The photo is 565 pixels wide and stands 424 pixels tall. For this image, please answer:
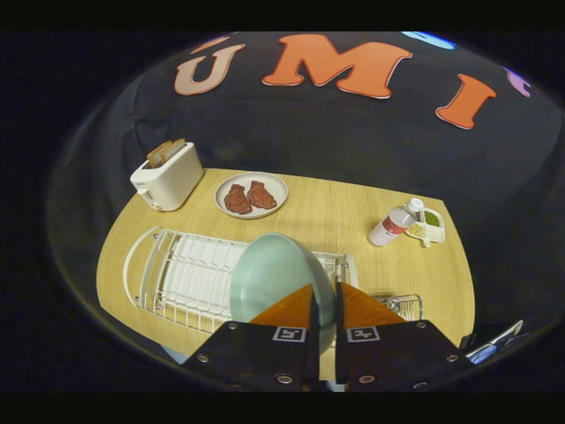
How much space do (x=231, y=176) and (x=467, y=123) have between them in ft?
2.30

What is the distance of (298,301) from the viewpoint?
4.26 inches

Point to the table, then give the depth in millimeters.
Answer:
(323, 217), 488 millimeters

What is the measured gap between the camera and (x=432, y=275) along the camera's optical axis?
14.19 inches

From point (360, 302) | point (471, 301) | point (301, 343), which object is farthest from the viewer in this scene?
point (471, 301)

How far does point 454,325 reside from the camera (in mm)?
250

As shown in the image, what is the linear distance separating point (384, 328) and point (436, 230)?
559 millimetres

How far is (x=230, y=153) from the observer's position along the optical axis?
1.919ft

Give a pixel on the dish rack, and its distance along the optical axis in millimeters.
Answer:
[188, 277], 366 millimeters

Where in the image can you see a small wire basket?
(406,305)

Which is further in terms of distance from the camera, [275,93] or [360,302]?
[275,93]

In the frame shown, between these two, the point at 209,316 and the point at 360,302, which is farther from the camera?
the point at 209,316

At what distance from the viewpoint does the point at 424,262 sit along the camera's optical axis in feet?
1.28

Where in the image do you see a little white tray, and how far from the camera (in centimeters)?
(433, 225), 45.0 centimeters

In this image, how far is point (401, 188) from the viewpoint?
22.09 inches

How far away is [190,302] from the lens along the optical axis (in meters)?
0.33

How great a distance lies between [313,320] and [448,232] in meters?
0.63

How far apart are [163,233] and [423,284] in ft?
2.04

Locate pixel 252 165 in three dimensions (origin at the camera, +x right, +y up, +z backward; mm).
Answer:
(-101, 171, -609)

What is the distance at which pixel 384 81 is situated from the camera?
11.66 inches

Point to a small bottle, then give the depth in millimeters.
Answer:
(392, 224), 340 millimeters

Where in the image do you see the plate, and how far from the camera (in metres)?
(271, 277), 0.217 metres

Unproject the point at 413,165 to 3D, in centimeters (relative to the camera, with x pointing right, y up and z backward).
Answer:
(38.8, 17.2, -47.3)
